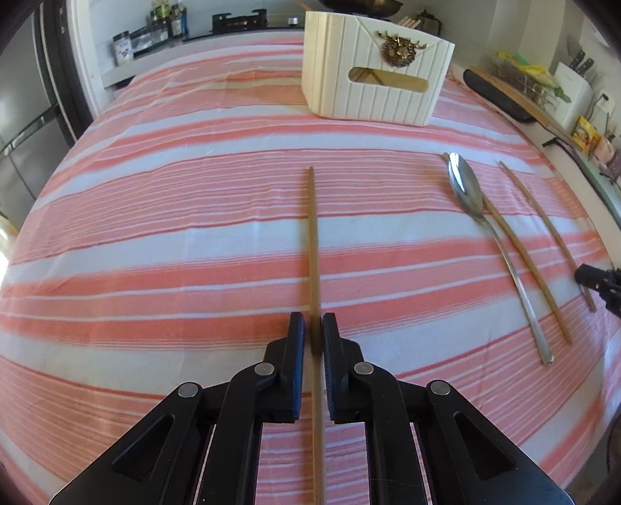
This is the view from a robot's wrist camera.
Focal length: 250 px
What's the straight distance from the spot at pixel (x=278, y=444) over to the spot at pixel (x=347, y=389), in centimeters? 5.7 centimeters
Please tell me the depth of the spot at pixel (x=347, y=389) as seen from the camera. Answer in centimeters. 6.9 centimeters
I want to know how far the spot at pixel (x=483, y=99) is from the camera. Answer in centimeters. 41.3 centimeters
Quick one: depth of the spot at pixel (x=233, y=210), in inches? 6.5 inches
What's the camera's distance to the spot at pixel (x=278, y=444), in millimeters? 90 millimeters
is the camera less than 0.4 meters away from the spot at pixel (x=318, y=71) yes
